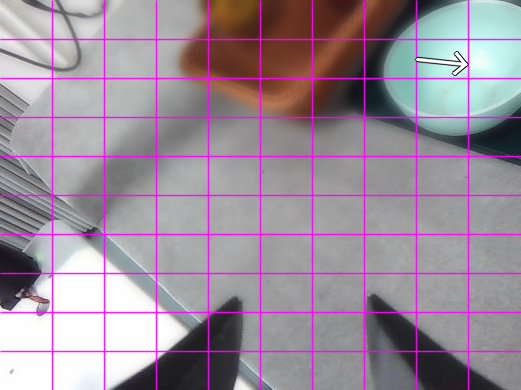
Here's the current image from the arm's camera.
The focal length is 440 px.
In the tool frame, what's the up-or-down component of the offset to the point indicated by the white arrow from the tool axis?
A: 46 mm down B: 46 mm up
B
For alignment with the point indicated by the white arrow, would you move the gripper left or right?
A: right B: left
A
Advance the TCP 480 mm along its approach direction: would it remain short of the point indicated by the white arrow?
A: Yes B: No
B
